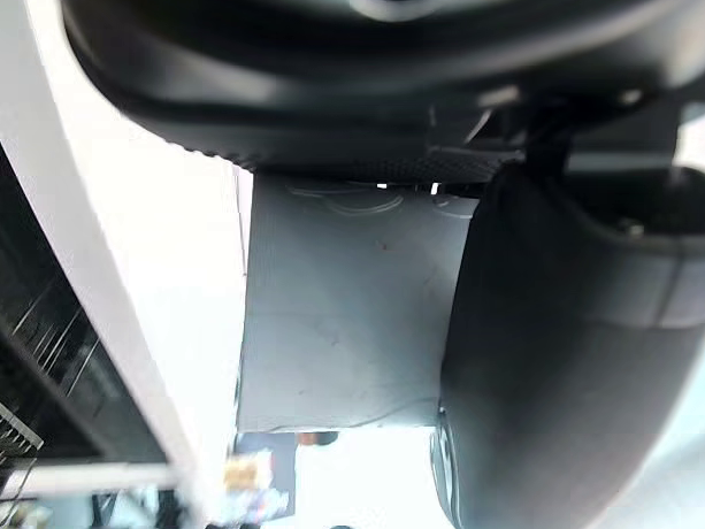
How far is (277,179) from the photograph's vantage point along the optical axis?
85 mm

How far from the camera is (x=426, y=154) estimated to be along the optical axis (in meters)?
0.064

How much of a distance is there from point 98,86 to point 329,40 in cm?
3.9

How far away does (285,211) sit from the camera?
0.084m

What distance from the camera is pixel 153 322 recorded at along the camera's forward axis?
357 mm

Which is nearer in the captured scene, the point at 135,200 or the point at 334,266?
the point at 334,266

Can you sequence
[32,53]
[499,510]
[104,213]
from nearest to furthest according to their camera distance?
1. [499,510]
2. [32,53]
3. [104,213]

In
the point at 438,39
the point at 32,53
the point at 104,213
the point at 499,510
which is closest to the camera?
the point at 438,39

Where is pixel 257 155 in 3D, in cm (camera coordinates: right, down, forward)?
(-1.9, -2.2, 7.2)

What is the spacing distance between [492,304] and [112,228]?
300mm

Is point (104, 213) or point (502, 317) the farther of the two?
point (104, 213)

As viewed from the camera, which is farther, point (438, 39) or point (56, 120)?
point (56, 120)

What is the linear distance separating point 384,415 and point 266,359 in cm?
3.2

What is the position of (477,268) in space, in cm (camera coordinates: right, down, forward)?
(2.3, 0.1, 6.1)

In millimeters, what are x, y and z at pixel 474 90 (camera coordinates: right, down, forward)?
(16, -23, 45)

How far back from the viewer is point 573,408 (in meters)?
0.050

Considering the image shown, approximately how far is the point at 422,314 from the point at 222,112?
5.8 centimetres

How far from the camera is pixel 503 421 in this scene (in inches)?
2.28

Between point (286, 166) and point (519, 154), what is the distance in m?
0.047

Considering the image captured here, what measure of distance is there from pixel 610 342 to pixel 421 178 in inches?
2.03

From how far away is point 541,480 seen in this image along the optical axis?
58 mm

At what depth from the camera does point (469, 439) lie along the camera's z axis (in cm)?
6.6

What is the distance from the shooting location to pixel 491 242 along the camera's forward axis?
57mm
